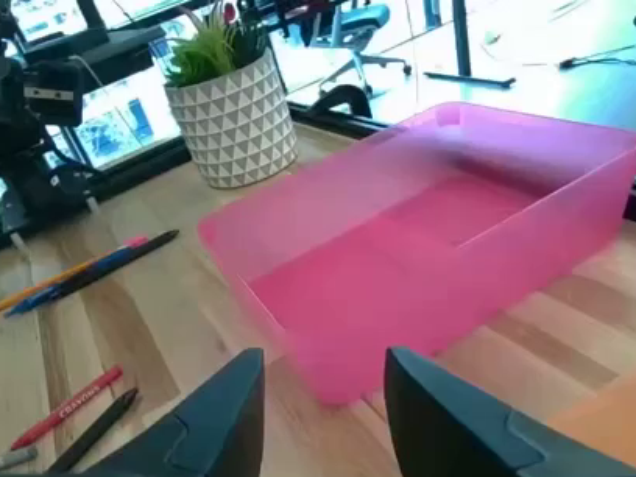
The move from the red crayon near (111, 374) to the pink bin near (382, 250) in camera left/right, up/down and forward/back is 21.0 cm right, 9.6 cm up and 3.6 cm forward.
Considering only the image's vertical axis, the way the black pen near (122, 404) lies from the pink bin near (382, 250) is down.
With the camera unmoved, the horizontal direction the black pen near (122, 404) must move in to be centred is right.
